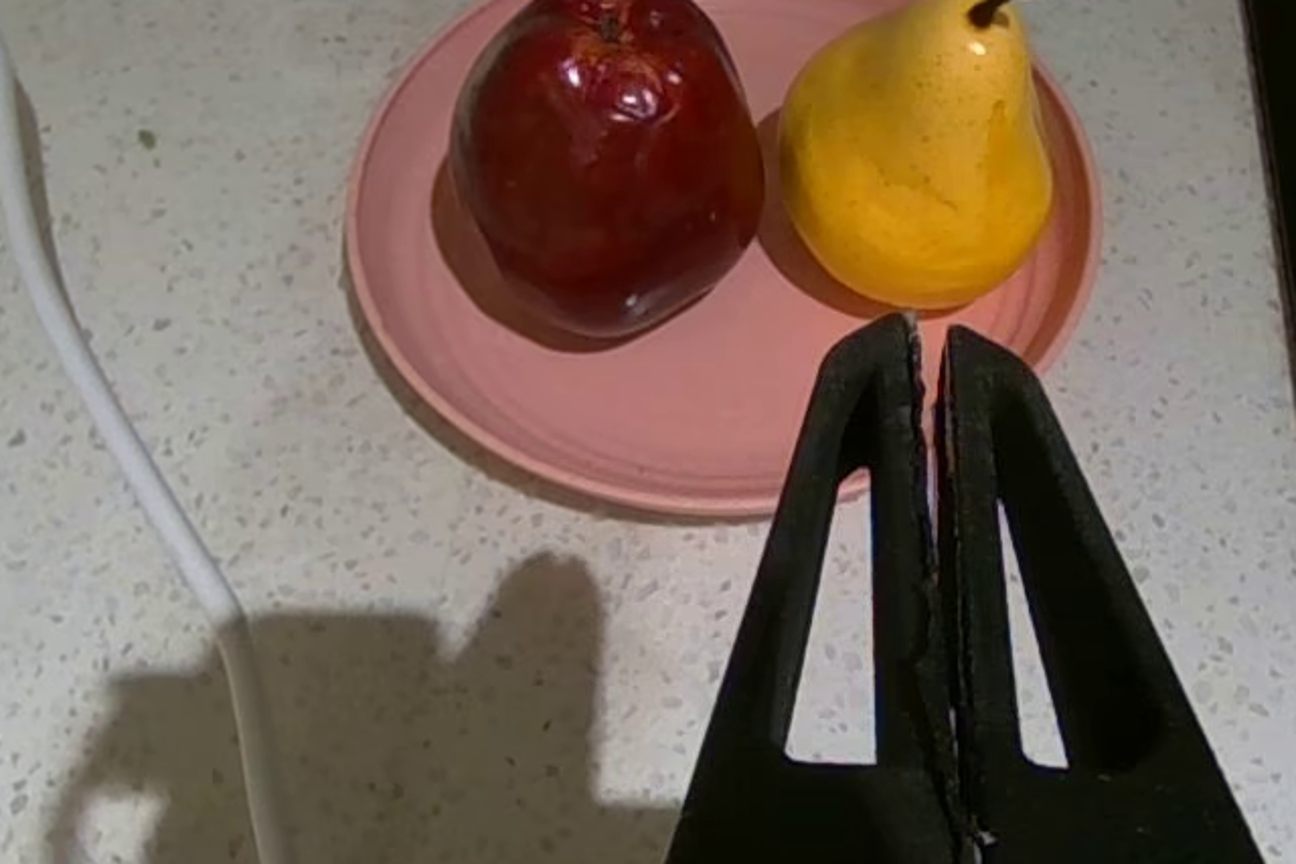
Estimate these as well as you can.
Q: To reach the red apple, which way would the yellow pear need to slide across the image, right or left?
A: left
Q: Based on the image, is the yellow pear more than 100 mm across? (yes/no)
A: No
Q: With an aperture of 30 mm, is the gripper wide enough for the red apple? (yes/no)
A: No
